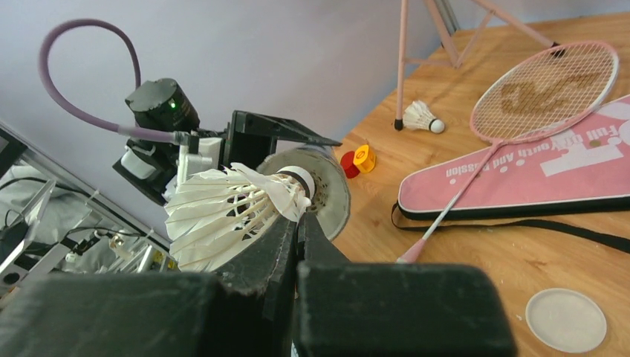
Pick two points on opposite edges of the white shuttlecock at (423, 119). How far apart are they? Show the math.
Physical span ≈ 5.0 cm
Edge pixels: (422, 128), (426, 105)
Span in pixels = √((426 − 422)² + (128 − 105)²) = 23 px
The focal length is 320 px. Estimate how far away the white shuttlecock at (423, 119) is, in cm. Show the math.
Distance from the camera = focal length × physical span ÷ span in pixels = 320 × 5.0 ÷ 23 = 69.6 cm
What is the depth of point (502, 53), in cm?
71.1
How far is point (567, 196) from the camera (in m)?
0.399
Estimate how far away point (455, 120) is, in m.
0.655
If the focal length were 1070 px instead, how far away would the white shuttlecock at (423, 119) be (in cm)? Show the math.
Distance from the camera = focal length × physical span ÷ span in pixels = 1070 × 5.0 ÷ 23 = 232.6 cm
